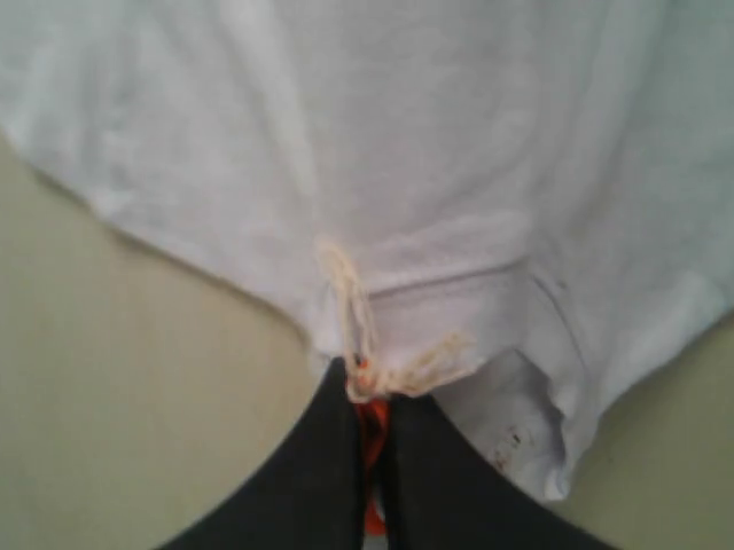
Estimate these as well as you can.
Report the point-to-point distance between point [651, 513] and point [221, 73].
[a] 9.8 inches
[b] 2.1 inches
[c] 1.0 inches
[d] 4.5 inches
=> a
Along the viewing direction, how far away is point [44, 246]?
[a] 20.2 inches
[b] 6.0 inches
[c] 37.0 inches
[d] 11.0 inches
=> d
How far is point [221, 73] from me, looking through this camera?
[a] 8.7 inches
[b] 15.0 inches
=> a
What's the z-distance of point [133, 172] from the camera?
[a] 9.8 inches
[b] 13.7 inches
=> a
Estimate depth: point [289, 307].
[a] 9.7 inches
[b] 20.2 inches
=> a
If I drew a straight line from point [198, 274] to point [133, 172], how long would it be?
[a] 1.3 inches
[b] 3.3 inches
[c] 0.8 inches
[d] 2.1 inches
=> d
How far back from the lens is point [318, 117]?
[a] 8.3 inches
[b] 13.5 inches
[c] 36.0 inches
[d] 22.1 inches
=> a
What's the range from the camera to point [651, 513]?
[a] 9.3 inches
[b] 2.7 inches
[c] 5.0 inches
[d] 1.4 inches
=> a
